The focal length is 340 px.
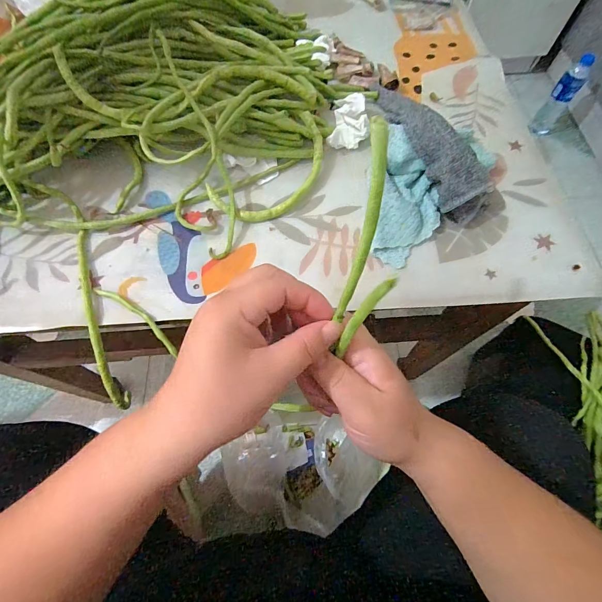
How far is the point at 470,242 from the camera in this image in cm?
34.4

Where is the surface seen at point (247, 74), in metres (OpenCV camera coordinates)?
(-0.058, -0.244, 0.367)

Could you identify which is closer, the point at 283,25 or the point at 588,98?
the point at 283,25

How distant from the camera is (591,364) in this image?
584 mm

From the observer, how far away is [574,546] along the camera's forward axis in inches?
8.97

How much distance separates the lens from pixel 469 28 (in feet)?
1.689

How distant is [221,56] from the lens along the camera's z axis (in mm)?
387

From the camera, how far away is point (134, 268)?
1.074 ft

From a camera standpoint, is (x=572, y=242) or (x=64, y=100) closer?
(x=64, y=100)

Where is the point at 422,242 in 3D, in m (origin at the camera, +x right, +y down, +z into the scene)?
(0.121, -0.058, 0.342)

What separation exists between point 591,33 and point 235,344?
1.670 metres

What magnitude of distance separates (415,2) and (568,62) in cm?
113.3

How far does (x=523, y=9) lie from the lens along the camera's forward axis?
1227 millimetres

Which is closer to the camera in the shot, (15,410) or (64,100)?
(64,100)

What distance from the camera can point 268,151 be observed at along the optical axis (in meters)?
0.378

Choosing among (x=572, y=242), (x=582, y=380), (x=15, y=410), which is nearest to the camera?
(x=582, y=380)

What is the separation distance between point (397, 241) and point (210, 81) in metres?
0.254

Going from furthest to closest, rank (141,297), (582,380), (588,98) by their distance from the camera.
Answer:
1. (588,98)
2. (582,380)
3. (141,297)

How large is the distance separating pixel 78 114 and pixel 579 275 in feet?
4.059

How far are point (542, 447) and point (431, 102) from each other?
0.602 metres

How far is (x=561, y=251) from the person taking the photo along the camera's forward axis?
1041 mm

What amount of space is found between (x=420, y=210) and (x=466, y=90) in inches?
8.84

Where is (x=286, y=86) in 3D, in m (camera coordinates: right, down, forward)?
(-0.017, -0.244, 0.388)
